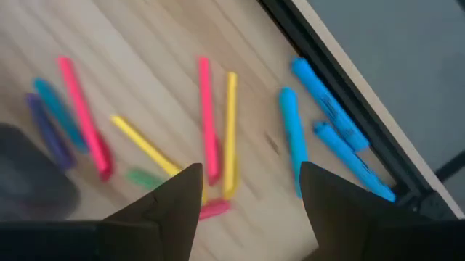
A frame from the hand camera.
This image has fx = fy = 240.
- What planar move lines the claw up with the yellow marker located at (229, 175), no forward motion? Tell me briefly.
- Shift 0.011 metres to the left and 0.078 metres down.
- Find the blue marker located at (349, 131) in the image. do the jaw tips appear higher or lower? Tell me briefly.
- In the image, the jaw tips appear lower than the blue marker located at (349, 131).
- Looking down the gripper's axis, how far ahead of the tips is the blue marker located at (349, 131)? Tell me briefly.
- 0.137 metres or so.
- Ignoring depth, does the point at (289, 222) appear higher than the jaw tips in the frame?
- No.
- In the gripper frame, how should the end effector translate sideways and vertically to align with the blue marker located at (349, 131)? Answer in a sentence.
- Move the gripper 0.116 metres to the right and 0.031 metres down.
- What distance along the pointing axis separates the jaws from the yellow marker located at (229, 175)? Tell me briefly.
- Still 0.127 metres.
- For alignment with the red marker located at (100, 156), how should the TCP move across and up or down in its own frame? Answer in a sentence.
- Move the gripper 0.150 metres to the left and 0.057 metres down.
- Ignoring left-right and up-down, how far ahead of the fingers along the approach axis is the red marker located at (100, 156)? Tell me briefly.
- About 0.129 metres.
